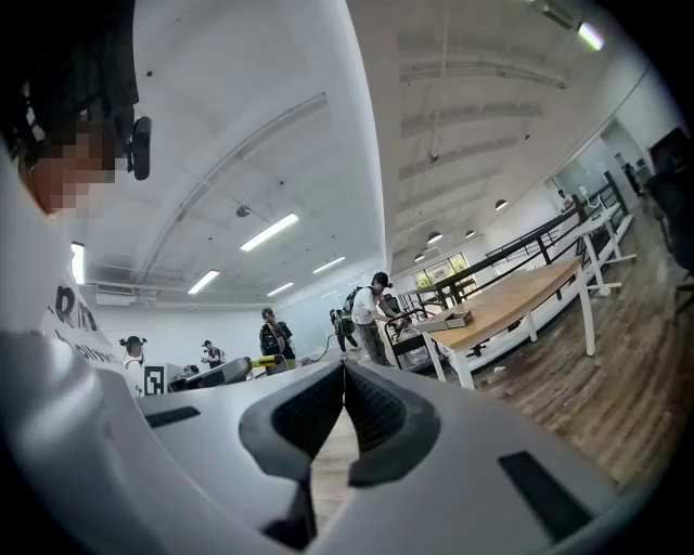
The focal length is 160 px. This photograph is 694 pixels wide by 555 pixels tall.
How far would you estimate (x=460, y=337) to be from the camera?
0.673 m

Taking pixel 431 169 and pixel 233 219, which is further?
pixel 431 169

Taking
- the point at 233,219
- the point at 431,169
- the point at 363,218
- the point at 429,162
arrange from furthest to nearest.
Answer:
the point at 363,218, the point at 431,169, the point at 233,219, the point at 429,162

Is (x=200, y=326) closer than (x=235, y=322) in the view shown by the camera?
Yes

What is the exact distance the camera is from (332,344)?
601.6 cm

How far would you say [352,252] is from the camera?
668.0 centimetres

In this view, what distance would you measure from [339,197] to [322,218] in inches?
31.66

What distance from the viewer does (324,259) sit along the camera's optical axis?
6662 mm

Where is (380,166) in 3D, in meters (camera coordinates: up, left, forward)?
(1.024, -0.308, 1.306)

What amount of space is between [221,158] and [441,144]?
4.314m

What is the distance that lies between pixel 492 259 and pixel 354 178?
298.7 centimetres

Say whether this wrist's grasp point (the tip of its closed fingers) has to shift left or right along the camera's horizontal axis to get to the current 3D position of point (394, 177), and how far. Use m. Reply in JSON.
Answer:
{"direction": "right", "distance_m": 0.502}

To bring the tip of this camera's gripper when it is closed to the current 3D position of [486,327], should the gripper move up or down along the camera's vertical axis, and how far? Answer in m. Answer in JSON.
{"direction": "down", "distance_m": 0.181}

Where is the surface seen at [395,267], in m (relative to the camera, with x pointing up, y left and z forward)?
(0.519, -2.236, 7.277)

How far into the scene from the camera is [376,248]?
261.78 inches

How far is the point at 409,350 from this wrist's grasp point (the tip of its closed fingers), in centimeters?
191.7

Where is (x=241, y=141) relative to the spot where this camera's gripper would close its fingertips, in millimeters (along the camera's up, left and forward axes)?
(1752, 1291, 1352)

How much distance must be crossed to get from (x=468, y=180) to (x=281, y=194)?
5.975 meters

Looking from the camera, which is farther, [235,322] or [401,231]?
[401,231]

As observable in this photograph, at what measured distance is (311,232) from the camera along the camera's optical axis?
4725mm

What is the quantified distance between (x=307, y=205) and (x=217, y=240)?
227.6cm

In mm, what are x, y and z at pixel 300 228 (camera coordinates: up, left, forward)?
(1388, 1246, 4304)

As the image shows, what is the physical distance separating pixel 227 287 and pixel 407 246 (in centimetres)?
741.0

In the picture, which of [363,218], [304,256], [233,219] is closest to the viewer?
[233,219]

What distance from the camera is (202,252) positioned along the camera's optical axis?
3.250 meters

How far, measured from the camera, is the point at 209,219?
2.561 meters

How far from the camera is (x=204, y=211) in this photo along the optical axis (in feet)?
7.659
